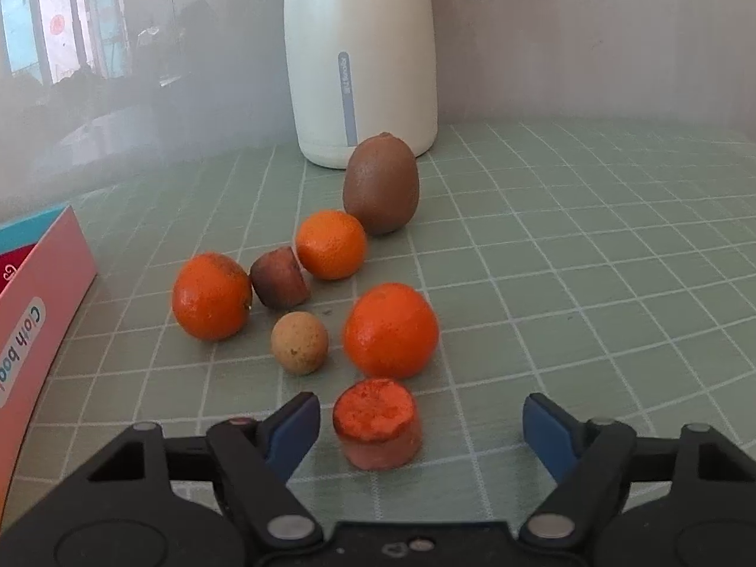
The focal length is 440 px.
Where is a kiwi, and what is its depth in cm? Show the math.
Position in the image: (382, 184)
Endpoints: (376, 136), (384, 234)
Size in the image = √((384 − 376)² + (234 − 136)²) = 98 px
Actual size ≈ 5.9 cm
Depth = focal length × actual size ÷ size in the image = 440 × 5.9 ÷ 98 = 26.5 cm
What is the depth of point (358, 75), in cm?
30.1
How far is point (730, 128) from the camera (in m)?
0.483
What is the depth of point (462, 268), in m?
0.242
